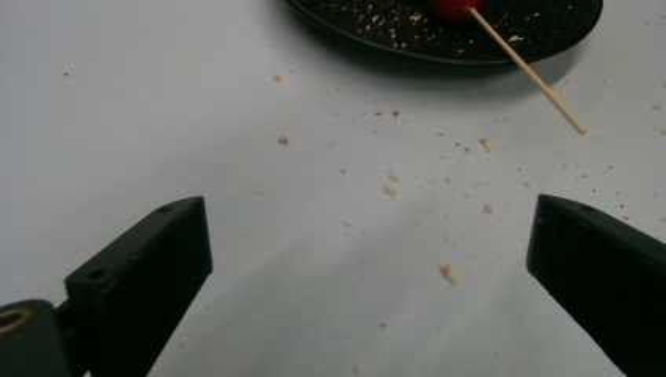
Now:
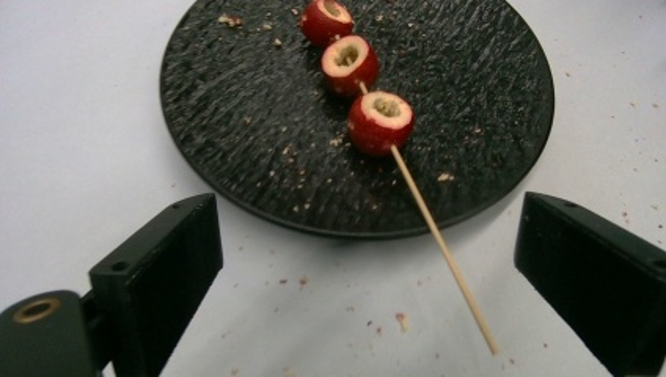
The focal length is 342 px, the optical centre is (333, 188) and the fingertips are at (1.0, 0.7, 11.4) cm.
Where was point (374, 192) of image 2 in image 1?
[456, 45]
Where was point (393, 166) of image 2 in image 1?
[472, 30]
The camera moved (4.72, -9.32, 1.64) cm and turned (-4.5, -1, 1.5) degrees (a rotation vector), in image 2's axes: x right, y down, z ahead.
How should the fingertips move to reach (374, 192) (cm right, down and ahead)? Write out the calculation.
Same point in image 1: (456, 45)
Lens distortion: small
Corrected for the turn = (456, 45) rotated by (4.5, 1, -1.5) degrees = (463, 8)
Disparity in y = 8 - 192 = -184 px
Pixels from centre = 8 - 188 = -180 px
Depth = (focal length * move down - pixels from centre * move ahead) / disparity = (342 * (-9.32) - (-180) * 1.64) / (-184) = (-3187.44 - (-295.2)) / (-184) = -2892.24 / (-184) = 15.7 cm
Right of the camera = (x - centre x) * depth / focal length = (374 - 333) * 15.7 / 342 = 1.9 cm
Down from the camera = (y - centre y) * depth / focal length = (192 - 188) * 15.7 / 342 = 0.2 cm
From the fingertips = (right, down, depth) - fingertips = (1.9, 0.2, 15.7) - (1.0, 0.7, 11.4) = (0.9, -0.5, 4.3) cm
Would closing now pinch that exact spot? no
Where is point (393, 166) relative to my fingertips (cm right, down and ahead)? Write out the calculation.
Same point in image 1: (472, 30)
Lens distortion: small
Corrected for the turn = (472, 30) rotated by (4.5, 1, -1.5) degrees = (480, -9)
Disparity in y = -9 - 166 = -175 px
Pixels from centre = -9 - 188 = -197 px
Depth = (focal length * move down - pixels from centre * move ahead) / disparity = (342 * (-9.32) - (-197) * 1.64) / (-175) = (-3187.44 - (-323.08)) / (-175) = -2864.36 / (-175) = 16.4 cm
Right of the camera = (x - centre x) * depth / focal length = (393 - 333) * 16.4 / 342 = 2.9 cm
Down from the camera = (y - centre y) * depth / focal length = (166 - 188) * 16.4 / 342 = -1.1 cm
From the fingertips = (right, down, depth) - fingertips = (2.9, -1.1, 16.4) - (1.0, 0.7, 11.4) = (1.9, -1.8, 5.0) cm
Would closing now pinch that exact spot? no
